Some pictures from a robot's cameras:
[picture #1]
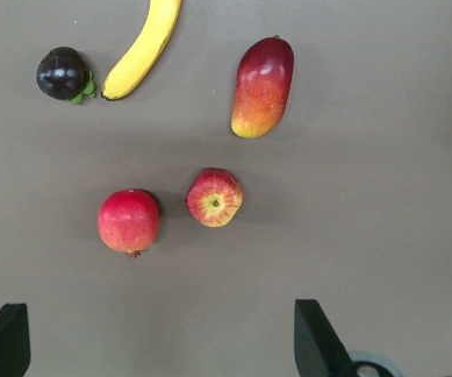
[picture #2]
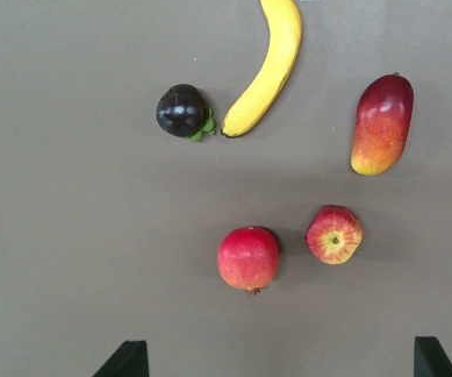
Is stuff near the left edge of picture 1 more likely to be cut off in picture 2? no
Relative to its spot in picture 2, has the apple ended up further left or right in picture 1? left
